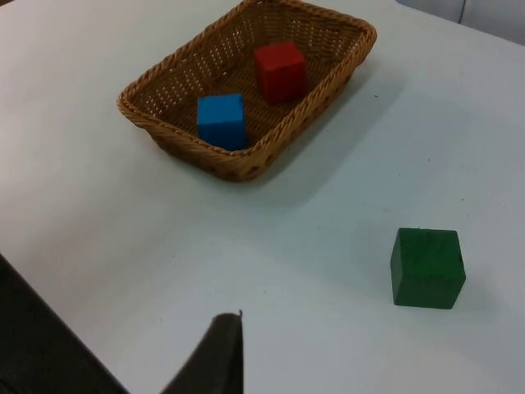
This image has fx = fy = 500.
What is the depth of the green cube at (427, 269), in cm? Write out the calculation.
True span ≈ 6.7 cm
Edges: (426, 307), (430, 229)
Apparent span = √((430 − 426)² + (307 − 229)²) = 78 px
Depth = focal length × true span ÷ apparent span = 500 × 6.7 ÷ 78 = 42.9 cm
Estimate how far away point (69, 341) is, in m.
0.433
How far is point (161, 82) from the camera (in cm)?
58.8
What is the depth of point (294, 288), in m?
0.453
